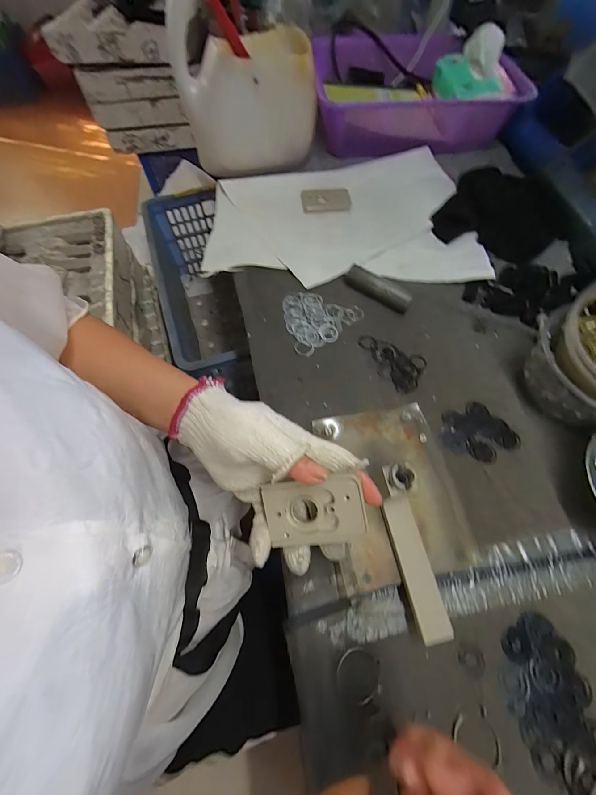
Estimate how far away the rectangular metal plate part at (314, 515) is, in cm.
24.6
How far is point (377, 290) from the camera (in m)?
0.413
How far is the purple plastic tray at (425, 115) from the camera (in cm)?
60.1
